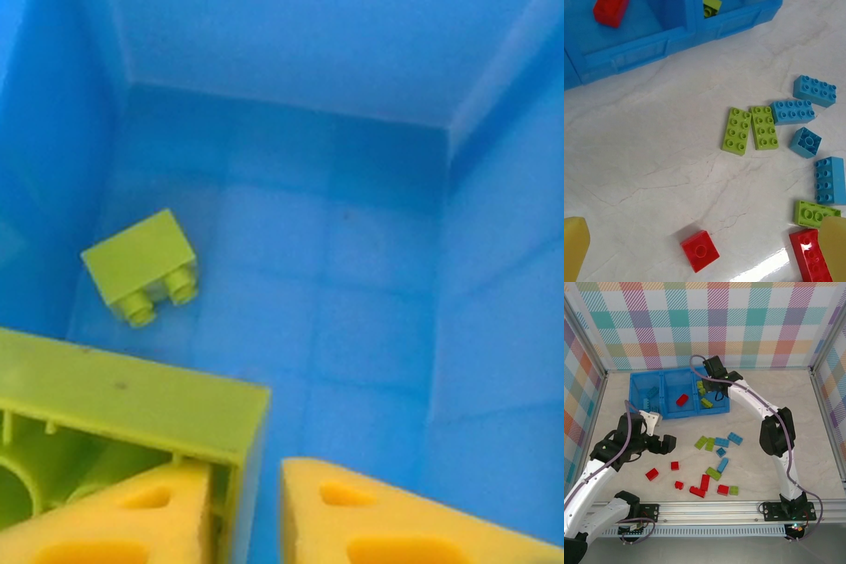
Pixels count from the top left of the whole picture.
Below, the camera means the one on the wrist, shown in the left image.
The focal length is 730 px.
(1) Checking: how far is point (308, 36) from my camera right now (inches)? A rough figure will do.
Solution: Around 9in
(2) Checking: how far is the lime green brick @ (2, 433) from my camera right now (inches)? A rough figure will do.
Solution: Around 4in
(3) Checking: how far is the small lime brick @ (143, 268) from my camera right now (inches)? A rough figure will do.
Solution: Around 9in
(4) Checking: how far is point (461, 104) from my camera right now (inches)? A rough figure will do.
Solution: Around 10in
